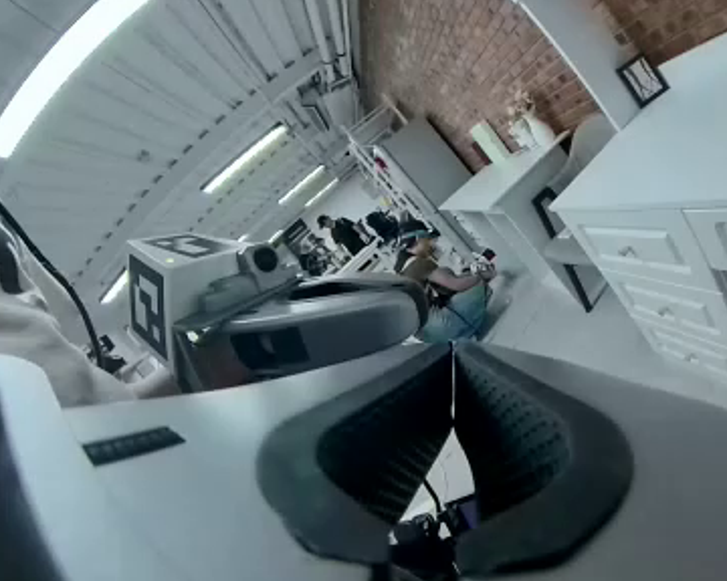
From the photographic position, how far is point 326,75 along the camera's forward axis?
9.483 ft

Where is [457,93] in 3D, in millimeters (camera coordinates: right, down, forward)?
(608, -1376, 1783)

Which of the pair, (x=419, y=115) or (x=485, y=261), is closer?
(x=485, y=261)

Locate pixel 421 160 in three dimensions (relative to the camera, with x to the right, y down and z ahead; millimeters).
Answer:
(494, -1188, 2618)

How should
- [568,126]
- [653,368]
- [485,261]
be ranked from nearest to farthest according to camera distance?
[653,368] < [568,126] < [485,261]

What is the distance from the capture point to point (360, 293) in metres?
0.149

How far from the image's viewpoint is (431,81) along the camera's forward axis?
196.1 cm

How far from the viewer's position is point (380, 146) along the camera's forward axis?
8.566 ft

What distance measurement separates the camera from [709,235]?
0.275 m

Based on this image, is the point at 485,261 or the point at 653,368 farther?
the point at 485,261

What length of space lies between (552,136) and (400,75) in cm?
183.9

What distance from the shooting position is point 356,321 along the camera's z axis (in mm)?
142

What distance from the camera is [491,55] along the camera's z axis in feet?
3.818

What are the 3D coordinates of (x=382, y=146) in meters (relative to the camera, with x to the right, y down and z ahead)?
(0.128, -1.301, 2.610)

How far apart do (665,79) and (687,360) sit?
889 mm

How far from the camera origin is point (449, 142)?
259.9cm

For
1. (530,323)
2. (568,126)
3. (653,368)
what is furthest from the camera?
(530,323)

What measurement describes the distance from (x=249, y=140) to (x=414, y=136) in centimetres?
221.8

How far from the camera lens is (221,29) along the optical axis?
1811 millimetres

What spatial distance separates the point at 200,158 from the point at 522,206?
3383 millimetres

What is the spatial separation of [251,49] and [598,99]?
2904mm

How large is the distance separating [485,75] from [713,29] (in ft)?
4.161

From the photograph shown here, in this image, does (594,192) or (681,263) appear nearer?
(681,263)
